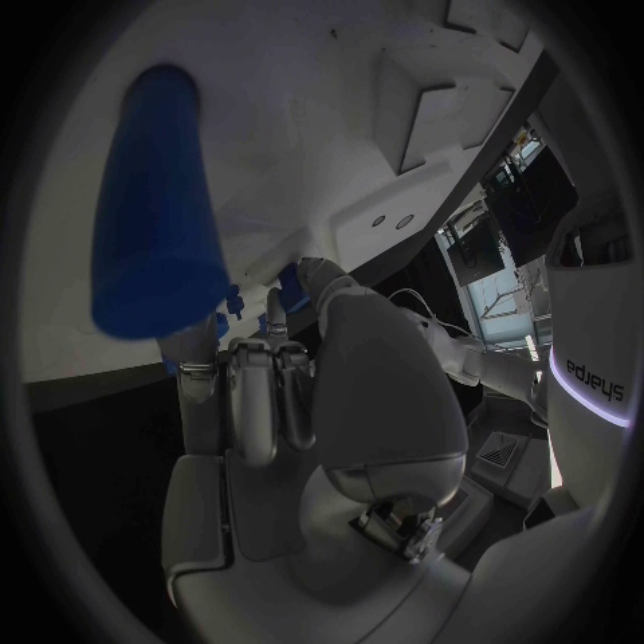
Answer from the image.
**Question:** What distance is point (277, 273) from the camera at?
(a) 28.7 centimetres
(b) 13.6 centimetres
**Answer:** b

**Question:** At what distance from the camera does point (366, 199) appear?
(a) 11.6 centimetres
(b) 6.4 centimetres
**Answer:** a

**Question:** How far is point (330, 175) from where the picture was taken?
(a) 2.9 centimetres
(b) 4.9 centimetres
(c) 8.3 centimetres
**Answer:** c

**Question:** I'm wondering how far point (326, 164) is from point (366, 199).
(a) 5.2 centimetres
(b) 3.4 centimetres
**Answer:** a

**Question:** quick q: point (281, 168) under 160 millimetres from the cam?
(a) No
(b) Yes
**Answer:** b

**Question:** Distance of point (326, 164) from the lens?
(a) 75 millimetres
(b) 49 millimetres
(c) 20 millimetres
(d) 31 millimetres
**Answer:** a

